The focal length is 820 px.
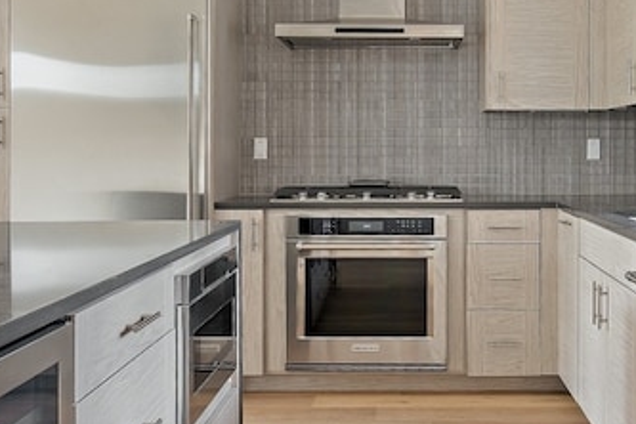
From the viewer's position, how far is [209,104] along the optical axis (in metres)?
3.66

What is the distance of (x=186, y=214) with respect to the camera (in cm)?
361

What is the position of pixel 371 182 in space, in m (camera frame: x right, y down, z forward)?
(0.28, -0.15, 4.18)

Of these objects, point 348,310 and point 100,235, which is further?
point 348,310

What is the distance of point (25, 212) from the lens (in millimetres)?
3777

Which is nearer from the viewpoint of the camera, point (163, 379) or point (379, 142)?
point (163, 379)

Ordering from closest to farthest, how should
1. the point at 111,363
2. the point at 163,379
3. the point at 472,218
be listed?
the point at 111,363
the point at 163,379
the point at 472,218

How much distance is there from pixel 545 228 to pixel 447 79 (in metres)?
1.00

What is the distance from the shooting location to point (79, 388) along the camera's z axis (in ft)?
4.73

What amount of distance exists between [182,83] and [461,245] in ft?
4.65

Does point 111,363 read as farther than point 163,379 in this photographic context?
No

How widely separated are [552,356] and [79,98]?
238 cm

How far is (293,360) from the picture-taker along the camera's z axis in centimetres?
376

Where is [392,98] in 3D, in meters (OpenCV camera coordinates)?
(0.39, -0.59, 4.18)

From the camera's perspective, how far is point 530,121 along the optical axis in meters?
4.09

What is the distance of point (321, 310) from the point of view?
3.73 m

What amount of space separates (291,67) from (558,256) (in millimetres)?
1661

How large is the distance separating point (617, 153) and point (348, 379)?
176 centimetres

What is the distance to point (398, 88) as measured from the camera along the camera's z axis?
13.7ft

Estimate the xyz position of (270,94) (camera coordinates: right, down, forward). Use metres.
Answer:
(-0.24, -0.61, 4.24)

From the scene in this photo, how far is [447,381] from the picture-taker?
3.80m

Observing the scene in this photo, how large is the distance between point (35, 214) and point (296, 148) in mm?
1263

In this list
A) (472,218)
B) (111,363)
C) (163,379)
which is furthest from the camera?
(472,218)
